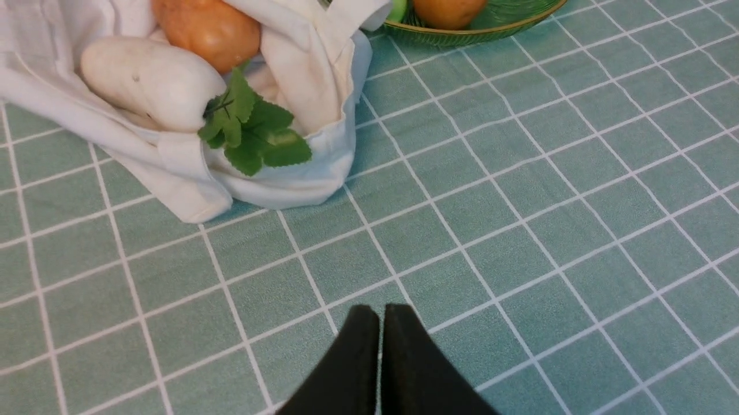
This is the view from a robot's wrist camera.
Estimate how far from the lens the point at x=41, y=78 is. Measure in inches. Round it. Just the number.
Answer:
12
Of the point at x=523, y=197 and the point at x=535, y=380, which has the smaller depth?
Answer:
point at x=535, y=380
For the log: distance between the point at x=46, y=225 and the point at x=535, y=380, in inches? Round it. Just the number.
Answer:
12
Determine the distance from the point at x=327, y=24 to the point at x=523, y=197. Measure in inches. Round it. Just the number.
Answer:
7
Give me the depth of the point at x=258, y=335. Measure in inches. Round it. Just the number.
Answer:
12
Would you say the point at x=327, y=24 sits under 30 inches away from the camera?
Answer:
yes
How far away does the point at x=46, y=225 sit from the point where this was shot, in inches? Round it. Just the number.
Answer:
13
